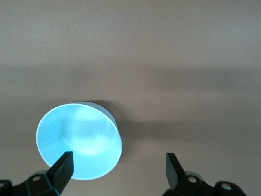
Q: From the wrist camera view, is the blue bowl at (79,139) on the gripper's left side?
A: yep
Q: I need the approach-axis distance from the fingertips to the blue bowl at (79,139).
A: 10 cm
